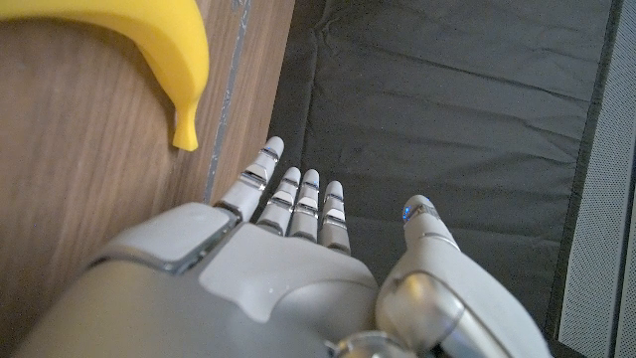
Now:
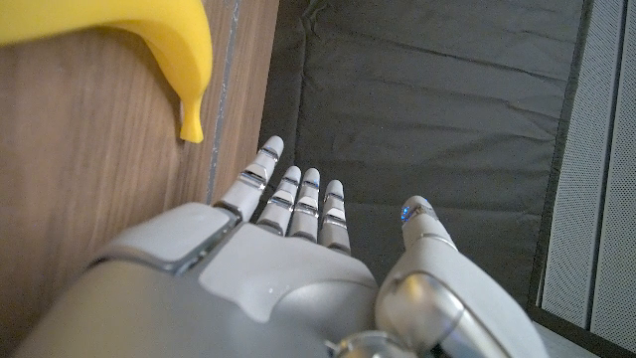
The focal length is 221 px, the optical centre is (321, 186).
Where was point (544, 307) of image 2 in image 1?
[560, 340]
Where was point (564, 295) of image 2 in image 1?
[583, 330]
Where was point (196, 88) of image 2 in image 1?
[190, 92]
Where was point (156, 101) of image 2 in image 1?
[146, 106]
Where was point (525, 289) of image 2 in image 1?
[542, 321]
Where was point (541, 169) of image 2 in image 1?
[560, 193]
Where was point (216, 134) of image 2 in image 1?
[216, 141]
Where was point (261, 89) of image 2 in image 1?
[270, 97]
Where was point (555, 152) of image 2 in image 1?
[575, 176]
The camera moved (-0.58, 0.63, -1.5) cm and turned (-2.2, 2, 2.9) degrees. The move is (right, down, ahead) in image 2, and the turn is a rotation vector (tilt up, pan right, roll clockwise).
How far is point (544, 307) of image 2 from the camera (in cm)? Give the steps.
Same point in image 1: (560, 340)
Lens distortion: small, but non-square pixels can throw off triangulation
Depth by eye ≈ 114.6 cm
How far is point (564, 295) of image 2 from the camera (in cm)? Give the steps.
Same point in image 1: (583, 330)
Lens distortion: small, but non-square pixels can throw off triangulation
Depth by eye ≈ 106.9 cm
